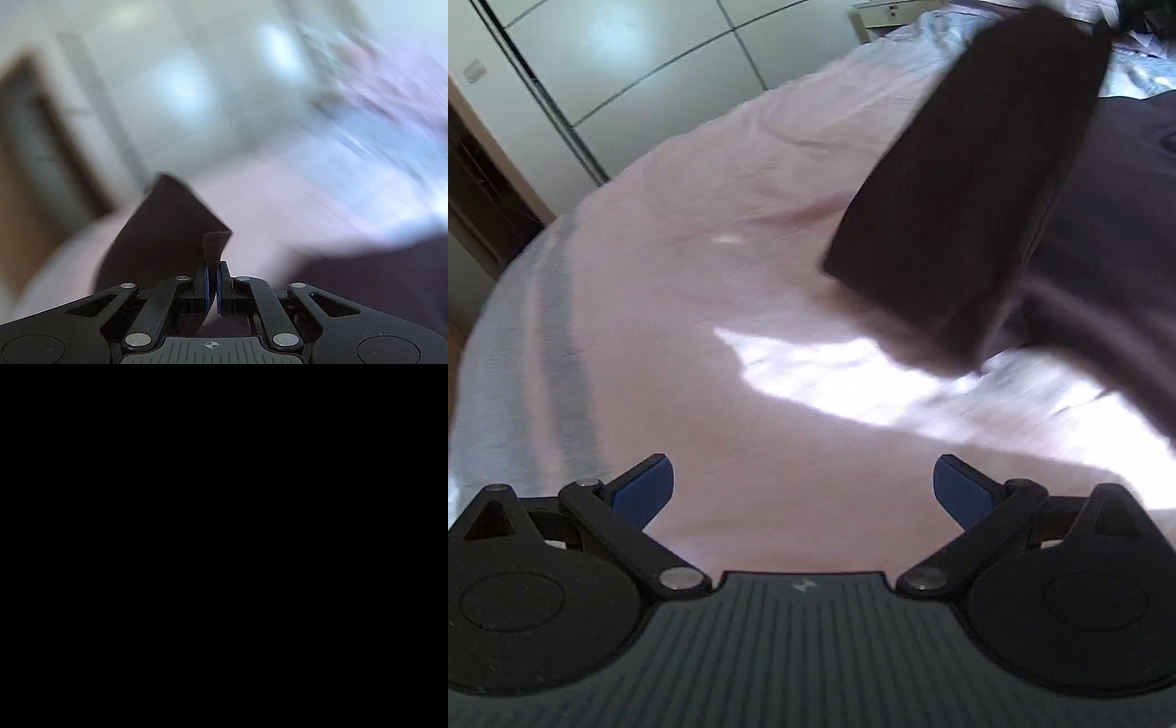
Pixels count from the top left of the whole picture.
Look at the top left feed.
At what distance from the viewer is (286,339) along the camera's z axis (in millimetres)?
56

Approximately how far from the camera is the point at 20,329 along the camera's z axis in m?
0.044

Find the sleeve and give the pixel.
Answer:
[162, 237]

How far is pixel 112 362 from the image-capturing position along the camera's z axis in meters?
0.044

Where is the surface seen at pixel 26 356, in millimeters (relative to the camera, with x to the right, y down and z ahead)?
(-49, 41, 36)

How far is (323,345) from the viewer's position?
5.2cm

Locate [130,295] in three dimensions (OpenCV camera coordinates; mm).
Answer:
(-32, 38, 74)

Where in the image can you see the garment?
(380, 284)

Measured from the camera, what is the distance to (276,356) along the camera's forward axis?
0.050 metres

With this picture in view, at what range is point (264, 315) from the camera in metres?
0.065

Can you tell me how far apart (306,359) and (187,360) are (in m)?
0.030

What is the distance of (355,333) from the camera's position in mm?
53

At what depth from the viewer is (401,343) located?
0.148 feet
